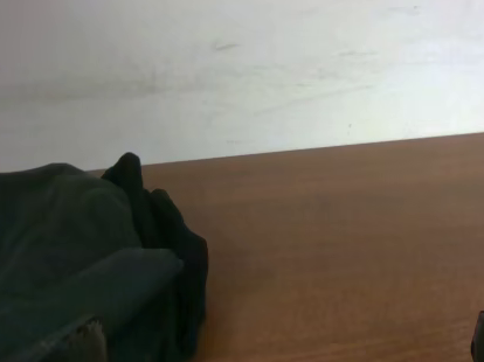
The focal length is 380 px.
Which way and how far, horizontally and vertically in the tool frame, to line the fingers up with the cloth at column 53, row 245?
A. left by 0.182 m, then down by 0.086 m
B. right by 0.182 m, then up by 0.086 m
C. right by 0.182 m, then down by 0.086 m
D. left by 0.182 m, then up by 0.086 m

A.

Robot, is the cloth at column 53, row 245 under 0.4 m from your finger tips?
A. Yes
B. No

A.

